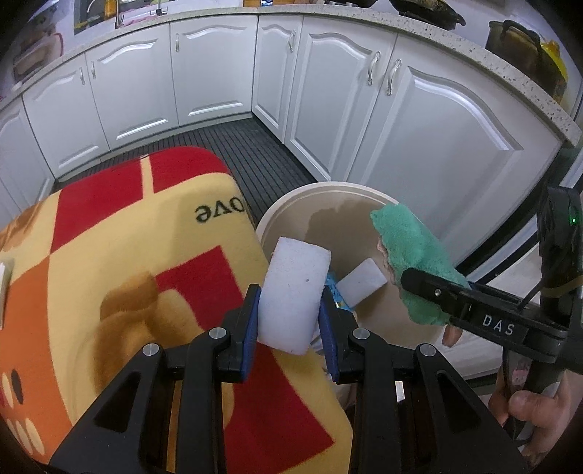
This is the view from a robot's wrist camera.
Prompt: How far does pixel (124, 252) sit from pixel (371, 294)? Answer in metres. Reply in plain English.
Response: roughly 0.427 m

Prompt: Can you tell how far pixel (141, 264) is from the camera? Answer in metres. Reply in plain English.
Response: About 0.143 m from the camera.

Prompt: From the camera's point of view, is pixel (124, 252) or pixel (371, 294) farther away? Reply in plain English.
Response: I think pixel (371, 294).

